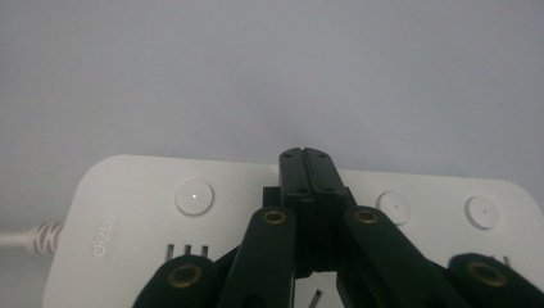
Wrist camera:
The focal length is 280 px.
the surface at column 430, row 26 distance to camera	8.4 in
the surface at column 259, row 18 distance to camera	7.7 in
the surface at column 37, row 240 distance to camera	4.2 in
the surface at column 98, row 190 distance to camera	4.3 in
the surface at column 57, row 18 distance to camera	6.9 in
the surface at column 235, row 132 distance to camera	6.3 in
